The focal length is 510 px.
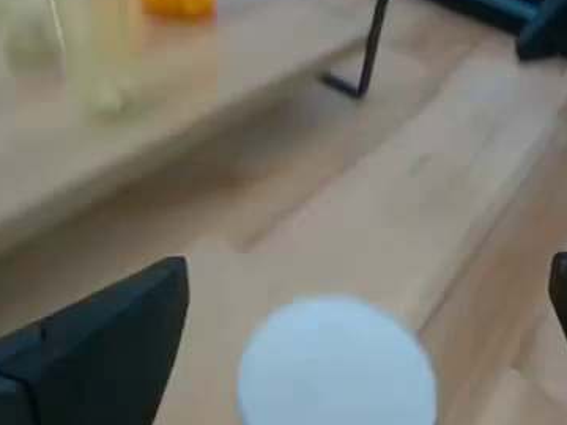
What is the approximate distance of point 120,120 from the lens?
204mm

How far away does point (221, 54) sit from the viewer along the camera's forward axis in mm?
247

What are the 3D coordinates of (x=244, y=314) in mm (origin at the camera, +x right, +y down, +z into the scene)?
(-14, 39, 201)

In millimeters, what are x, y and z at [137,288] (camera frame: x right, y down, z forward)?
(-25, 13, 90)

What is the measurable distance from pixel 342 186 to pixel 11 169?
14.5cm

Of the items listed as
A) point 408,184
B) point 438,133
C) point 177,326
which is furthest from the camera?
point 438,133

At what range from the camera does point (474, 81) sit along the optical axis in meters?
0.349

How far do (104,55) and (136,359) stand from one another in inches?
5.51

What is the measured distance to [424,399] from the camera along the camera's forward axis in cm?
11.0

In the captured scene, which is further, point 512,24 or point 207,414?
point 512,24

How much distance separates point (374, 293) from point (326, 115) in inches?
5.05

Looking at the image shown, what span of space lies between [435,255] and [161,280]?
0.163 meters

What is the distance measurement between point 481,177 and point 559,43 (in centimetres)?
8.1

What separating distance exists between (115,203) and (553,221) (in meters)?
0.216

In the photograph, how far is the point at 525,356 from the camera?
19.7 cm

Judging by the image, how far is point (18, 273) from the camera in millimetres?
206

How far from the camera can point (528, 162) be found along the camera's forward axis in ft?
0.939

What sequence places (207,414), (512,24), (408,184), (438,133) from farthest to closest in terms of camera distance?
(512,24) → (438,133) → (408,184) → (207,414)

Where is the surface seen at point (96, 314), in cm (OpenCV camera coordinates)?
(-2.8, 1.5, 8.0)

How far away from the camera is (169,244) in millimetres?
222

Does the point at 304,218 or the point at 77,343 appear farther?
the point at 304,218

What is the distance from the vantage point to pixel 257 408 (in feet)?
0.354

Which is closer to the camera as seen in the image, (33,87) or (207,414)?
(207,414)
